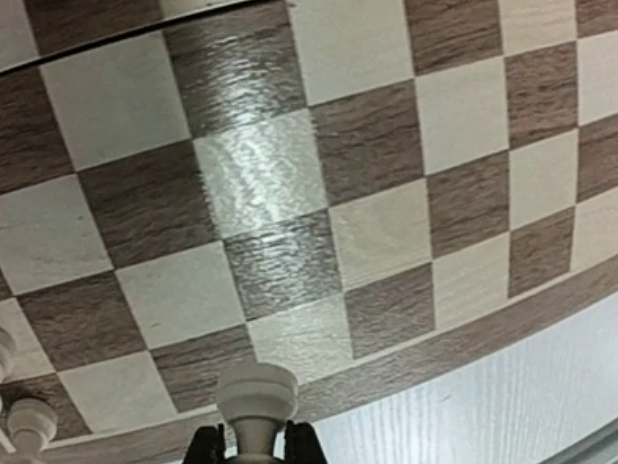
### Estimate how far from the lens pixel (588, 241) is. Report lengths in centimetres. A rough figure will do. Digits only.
19

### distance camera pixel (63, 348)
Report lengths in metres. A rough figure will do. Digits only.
0.15

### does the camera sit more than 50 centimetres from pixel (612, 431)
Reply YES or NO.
NO

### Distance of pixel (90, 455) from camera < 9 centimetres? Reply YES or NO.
NO

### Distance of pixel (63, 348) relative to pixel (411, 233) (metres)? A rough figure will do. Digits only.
0.11

